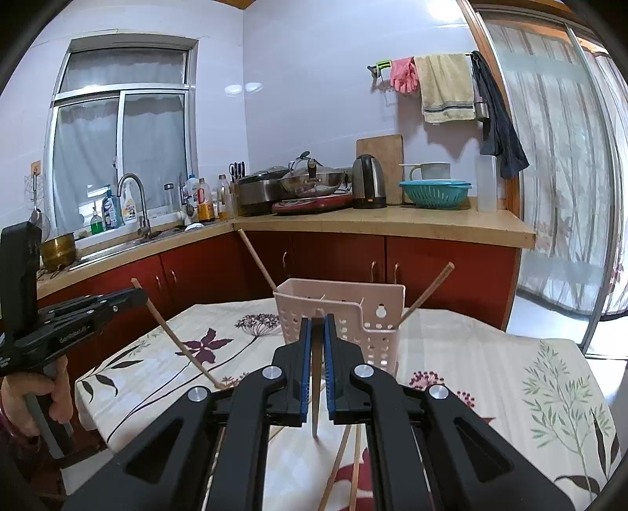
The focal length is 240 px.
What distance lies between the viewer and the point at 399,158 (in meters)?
1.014

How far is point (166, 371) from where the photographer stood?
0.371 m

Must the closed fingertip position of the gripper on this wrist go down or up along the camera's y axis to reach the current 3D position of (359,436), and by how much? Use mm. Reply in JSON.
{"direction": "down", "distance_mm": 178}

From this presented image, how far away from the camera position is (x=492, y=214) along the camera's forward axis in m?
0.634

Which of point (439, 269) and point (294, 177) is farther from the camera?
point (294, 177)

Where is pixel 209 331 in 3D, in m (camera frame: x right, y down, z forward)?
(-0.258, 0.159, 0.521)

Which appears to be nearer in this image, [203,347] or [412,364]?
[412,364]

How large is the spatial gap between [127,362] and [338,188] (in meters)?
1.038

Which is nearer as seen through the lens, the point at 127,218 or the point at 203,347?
the point at 203,347

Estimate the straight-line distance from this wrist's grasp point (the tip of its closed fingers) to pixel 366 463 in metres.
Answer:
0.211

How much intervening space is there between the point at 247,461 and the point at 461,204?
1065mm

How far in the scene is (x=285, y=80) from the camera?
4.193 ft

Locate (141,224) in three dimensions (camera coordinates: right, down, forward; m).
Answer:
(-0.958, -0.222, 1.045)

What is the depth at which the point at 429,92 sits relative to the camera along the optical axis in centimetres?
77.4

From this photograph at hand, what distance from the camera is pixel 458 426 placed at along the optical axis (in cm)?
4.8

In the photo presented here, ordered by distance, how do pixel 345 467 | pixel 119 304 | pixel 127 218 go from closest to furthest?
pixel 119 304
pixel 345 467
pixel 127 218

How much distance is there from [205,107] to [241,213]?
939 mm

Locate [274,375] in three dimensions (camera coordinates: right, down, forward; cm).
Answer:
(-1.4, 3.6, 7.2)

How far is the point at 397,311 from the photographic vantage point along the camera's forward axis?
12.81 inches

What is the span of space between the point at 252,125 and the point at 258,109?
13.5 cm

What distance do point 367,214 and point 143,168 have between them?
1.540 m

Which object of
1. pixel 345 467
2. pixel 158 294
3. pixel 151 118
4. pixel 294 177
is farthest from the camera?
pixel 151 118

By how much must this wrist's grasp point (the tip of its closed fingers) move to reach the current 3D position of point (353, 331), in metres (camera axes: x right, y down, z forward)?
(0.047, 0.052, 0.178)

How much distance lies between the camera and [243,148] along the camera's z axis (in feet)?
5.423

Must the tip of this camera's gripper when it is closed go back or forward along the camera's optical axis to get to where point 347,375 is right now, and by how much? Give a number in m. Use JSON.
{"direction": "back", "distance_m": 0.054}

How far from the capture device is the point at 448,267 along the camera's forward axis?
208 mm

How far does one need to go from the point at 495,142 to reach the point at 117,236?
1914 millimetres
